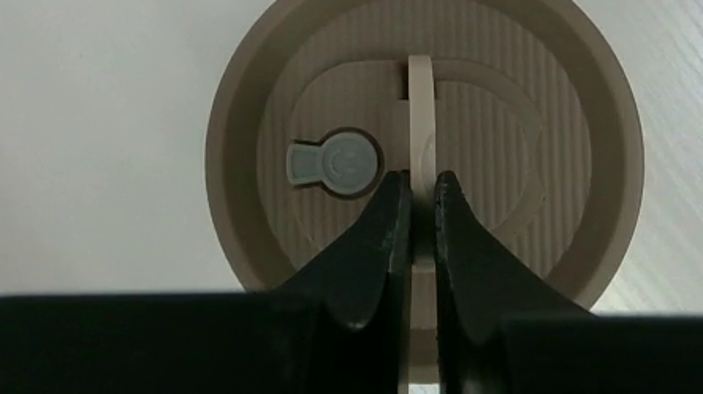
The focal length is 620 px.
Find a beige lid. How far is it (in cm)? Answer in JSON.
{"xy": [537, 114], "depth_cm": 16.0}
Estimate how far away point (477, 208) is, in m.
0.156
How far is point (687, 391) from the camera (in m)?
0.031
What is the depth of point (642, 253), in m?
0.223
